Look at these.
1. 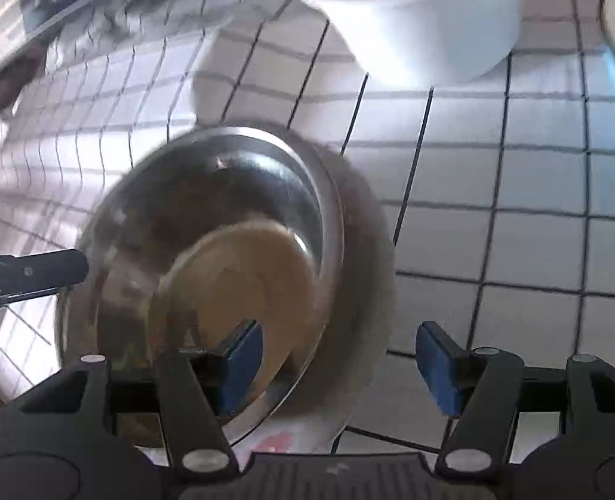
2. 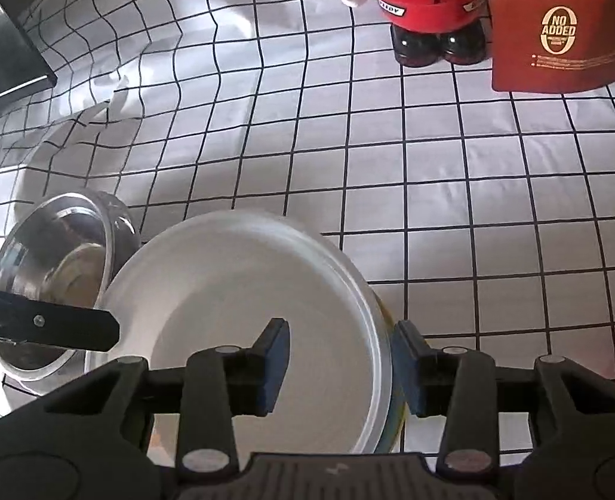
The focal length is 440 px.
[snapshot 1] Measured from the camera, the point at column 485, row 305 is 18.7 cm away.
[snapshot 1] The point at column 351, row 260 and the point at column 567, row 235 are 11.6 cm apart.
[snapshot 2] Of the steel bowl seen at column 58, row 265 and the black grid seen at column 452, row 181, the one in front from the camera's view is the black grid.
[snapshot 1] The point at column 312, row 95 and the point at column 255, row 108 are 4.1 cm apart.
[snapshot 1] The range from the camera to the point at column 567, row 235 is 18.1 cm.
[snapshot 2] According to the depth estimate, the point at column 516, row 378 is 8.3 cm from the camera.
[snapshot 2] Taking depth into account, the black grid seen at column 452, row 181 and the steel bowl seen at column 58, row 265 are 36.5 cm apart.
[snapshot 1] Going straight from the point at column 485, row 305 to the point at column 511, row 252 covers 2.8 cm.
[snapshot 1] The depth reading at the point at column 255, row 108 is 30.2 cm.
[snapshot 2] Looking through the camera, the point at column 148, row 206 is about 40.5 cm away.
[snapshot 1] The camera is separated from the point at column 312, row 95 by 29.8 cm.
